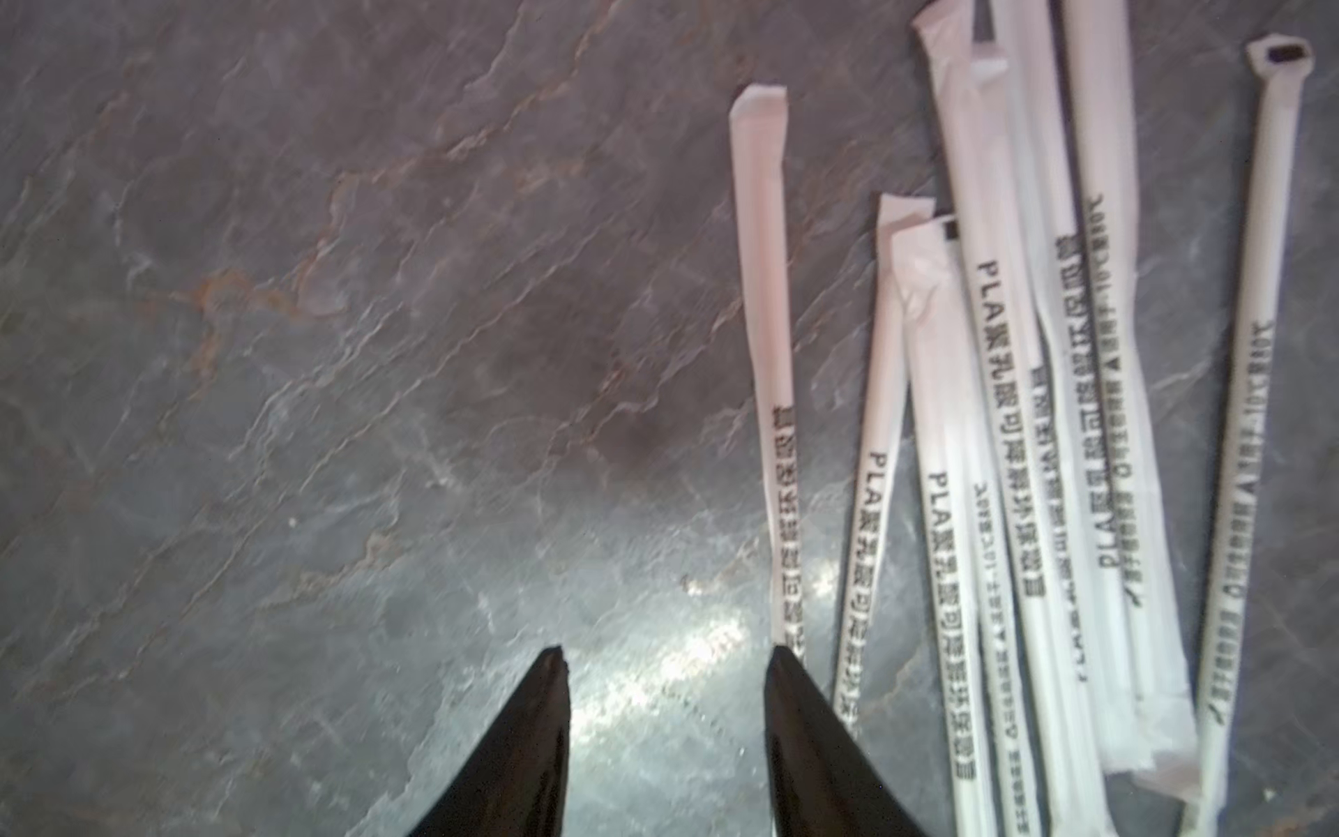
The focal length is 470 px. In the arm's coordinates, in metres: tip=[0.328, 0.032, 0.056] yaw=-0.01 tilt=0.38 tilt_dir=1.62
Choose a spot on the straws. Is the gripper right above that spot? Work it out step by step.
Straws: pixel (1015, 434)
Where the gripper would land: (668, 577)
Offset right in the picture ≈ 0.101 m
Offset up in the picture ≈ 0.043 m
Picture right, in the arm's axes = (cos(yaw), sin(yaw)) = (cos(-0.01), sin(-0.01)) = (1.000, -0.010)
Picture up, in the arm's axes = (-sin(yaw), cos(yaw)) = (0.010, 1.000)
Move = offset right * picture right + offset up * picture up = 0.101 * (1.000, -0.010) + 0.043 * (0.010, 1.000) = (0.101, 0.042) m
Goal = tip + move = (0.328, 0.032) + (0.101, 0.042) = (0.429, 0.074) m
Length of the move = sqrt(0.101^2 + 0.042^2) = 0.109 m
Lined up (within 0.02 m)? 0.109 >= 0.02, so no
